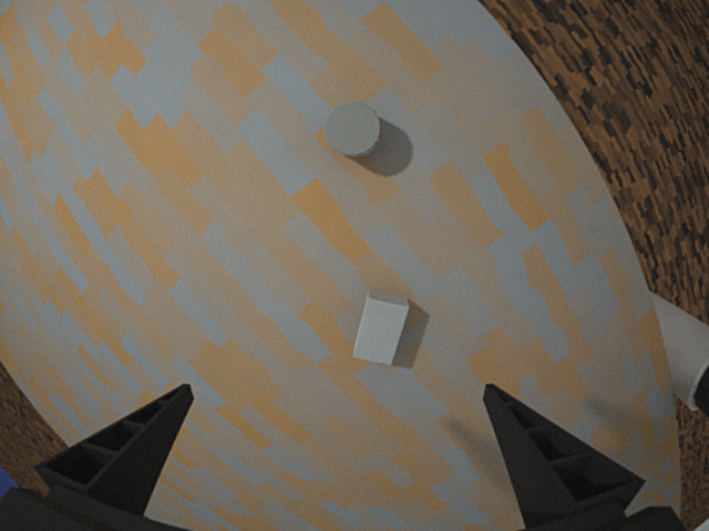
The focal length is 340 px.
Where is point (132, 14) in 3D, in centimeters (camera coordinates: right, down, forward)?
(-17.3, -19.6, 17.6)

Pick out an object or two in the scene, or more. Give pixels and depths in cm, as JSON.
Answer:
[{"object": "cylinder", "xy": [352, 128], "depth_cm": 17.8}, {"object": "block", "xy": [380, 326], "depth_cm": 21.4}]

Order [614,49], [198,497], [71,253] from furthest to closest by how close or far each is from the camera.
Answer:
1. [614,49]
2. [198,497]
3. [71,253]

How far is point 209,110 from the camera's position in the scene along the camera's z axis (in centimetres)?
19.8

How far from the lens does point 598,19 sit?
0.629 m

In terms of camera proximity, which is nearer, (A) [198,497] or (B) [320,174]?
(B) [320,174]

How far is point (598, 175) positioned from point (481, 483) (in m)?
0.297

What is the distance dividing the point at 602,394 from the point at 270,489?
13.27 inches

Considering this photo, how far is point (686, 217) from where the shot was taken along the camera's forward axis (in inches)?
30.01

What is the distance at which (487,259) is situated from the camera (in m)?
0.215

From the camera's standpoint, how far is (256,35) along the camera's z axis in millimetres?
182

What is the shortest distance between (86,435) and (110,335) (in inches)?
7.95

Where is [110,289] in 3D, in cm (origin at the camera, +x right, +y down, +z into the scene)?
(-20.9, 2.0, 24.1)

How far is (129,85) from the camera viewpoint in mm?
193

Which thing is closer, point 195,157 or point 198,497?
point 195,157

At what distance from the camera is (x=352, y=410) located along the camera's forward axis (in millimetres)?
255

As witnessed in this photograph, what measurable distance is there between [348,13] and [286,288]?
0.187 metres

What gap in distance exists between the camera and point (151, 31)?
181mm
